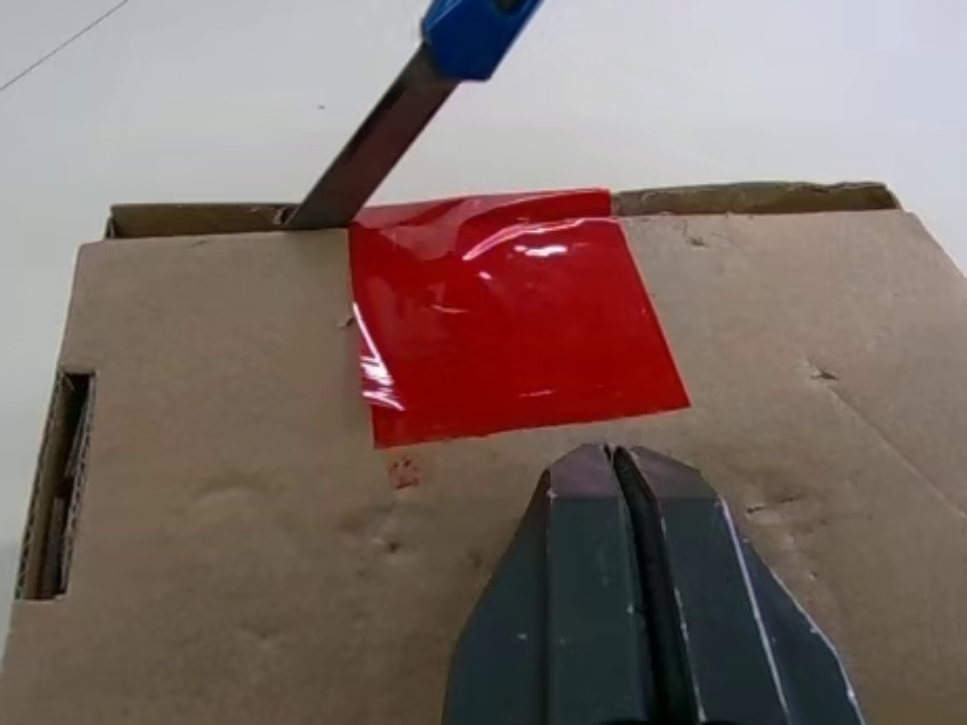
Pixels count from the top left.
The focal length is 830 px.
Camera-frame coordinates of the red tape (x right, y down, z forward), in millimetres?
(-8, -16, 122)
